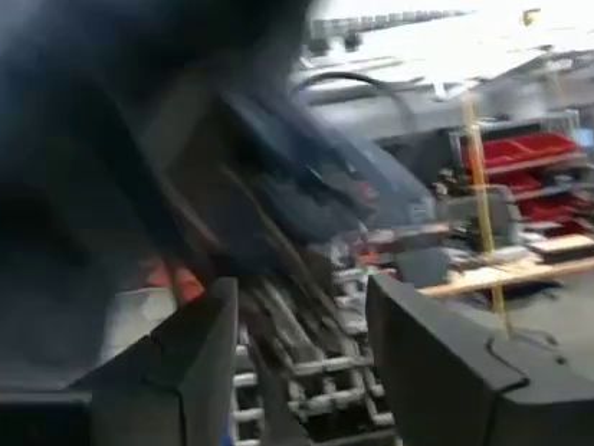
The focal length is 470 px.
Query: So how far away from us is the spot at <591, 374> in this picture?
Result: Looks like 292.7 cm.
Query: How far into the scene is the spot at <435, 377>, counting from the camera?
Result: Roughly 7.6 cm from the viewpoint.
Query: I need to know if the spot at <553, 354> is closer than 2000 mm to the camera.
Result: No.
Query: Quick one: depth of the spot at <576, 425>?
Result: I'd estimate 4.9 cm.
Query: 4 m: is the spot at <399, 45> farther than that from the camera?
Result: Yes.
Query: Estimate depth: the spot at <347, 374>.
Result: About 237.2 cm from the camera.
